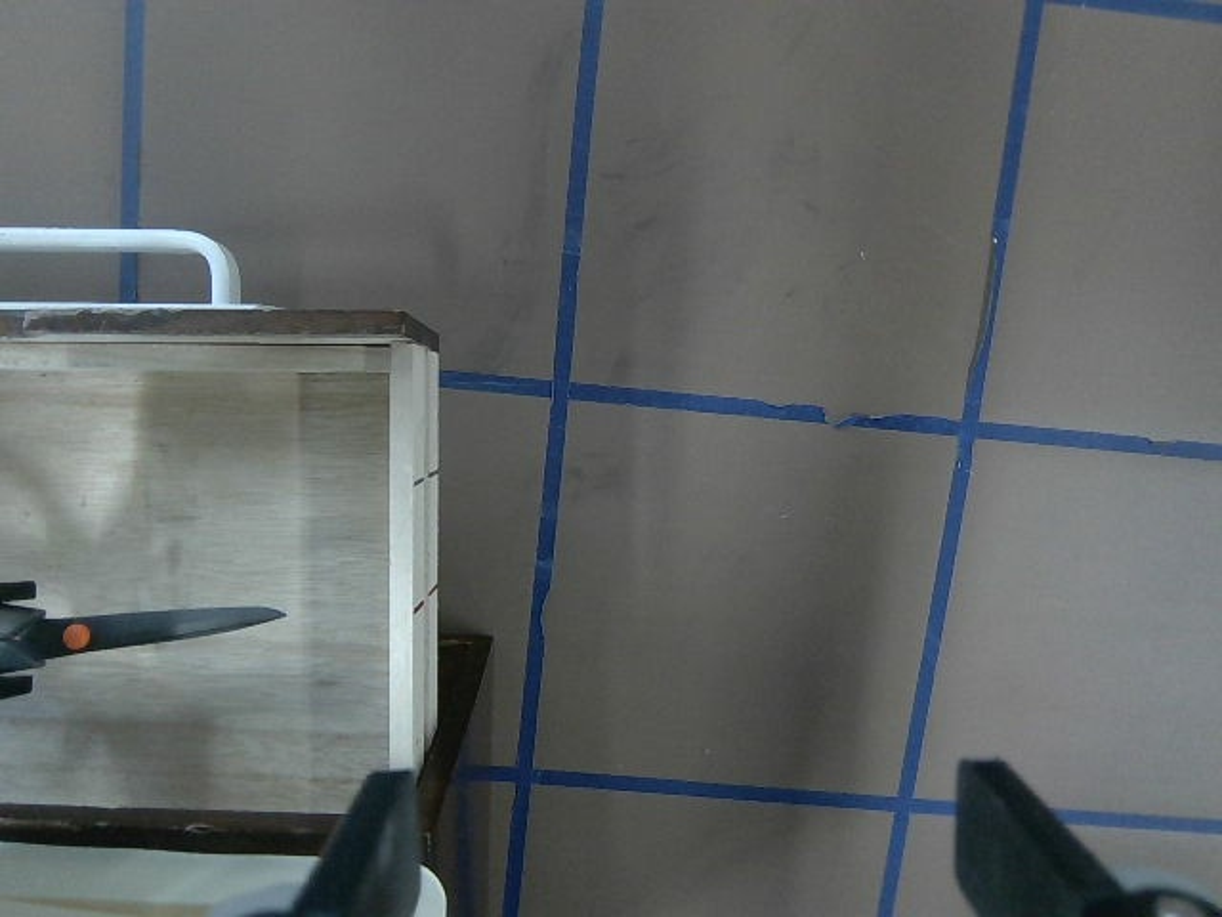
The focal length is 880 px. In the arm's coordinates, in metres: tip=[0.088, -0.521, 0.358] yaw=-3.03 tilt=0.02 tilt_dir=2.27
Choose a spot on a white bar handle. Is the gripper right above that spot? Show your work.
White bar handle: at (14, 237)
Spot straight below the gripper: (629, 489)
Error right in the image ≈ -0.251 m
Error up in the image ≈ 0.129 m
Image right, in the arm's axes = (cos(yaw), sin(yaw)) = (cos(-3.03), sin(-3.03)) = (-0.994, -0.111)
Image up, in the arm's axes = (-sin(yaw), cos(yaw)) = (0.111, -0.994)
Move = error right × image right + error up × image up = -0.251 × (-0.994, -0.111) + 0.129 × (0.111, -0.994) = (0.264, -0.100) m
Target = tip + move = (0.088, -0.521) + (0.264, -0.100) = (0.352, -0.621) m
Distance to move = √(0.264² + (-0.100)²) = 0.282 m
Lined up (within 0.02 m)? 0.282 ≥ 0.02, so no
